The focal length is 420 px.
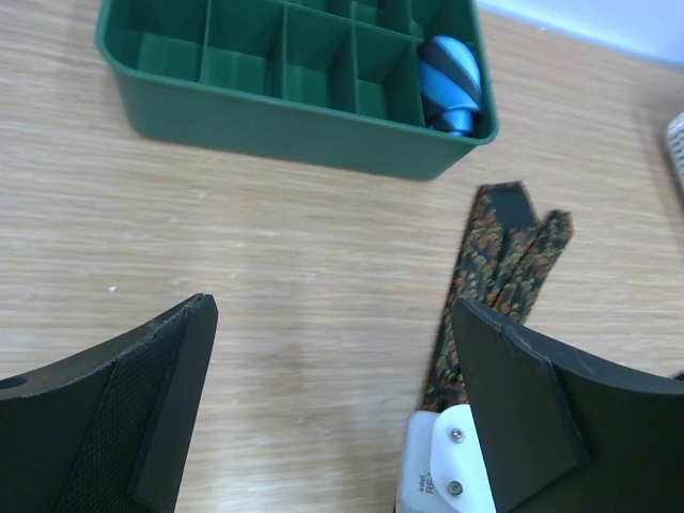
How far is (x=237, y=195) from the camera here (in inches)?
13.59

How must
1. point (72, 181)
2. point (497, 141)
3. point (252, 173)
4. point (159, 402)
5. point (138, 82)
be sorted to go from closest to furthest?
point (159, 402), point (138, 82), point (72, 181), point (252, 173), point (497, 141)

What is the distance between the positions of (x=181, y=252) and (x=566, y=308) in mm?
368

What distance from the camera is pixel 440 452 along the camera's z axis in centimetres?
15.4

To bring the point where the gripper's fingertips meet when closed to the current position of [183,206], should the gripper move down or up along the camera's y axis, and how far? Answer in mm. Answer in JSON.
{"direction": "up", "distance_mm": 59}

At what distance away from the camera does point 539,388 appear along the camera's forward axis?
0.087 m

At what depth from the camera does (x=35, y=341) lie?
0.868ft

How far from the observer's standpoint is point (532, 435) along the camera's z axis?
0.090 metres

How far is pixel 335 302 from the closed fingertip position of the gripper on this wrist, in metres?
0.193

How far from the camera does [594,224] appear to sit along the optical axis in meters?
0.480

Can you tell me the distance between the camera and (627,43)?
2.112 feet

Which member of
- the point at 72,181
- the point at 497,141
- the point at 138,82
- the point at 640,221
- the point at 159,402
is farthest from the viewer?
the point at 640,221

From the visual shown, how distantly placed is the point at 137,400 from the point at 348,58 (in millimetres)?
344

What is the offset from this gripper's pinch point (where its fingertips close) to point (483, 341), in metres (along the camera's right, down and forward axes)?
(0.044, 0.006, -0.029)

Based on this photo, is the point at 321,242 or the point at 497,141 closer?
the point at 321,242

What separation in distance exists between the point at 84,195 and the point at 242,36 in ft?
0.637

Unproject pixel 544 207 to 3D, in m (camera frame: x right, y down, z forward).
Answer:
(0.222, -0.056, 0.461)

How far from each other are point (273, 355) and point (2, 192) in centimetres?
21.9

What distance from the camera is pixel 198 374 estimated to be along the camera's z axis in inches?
5.17

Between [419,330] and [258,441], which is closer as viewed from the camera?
[258,441]

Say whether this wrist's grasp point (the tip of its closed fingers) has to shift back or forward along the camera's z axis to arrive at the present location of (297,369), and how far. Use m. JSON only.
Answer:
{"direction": "forward", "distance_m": 0.164}

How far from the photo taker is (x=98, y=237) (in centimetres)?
29.9

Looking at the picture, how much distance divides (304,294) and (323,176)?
11.2cm

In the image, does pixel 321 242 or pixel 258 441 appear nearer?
pixel 258 441

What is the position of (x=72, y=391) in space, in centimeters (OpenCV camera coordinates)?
(-4.6, 2.3, 7.1)

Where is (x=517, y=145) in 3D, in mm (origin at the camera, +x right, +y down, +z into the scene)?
(201, -130, 481)

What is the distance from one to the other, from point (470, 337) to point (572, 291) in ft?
1.182
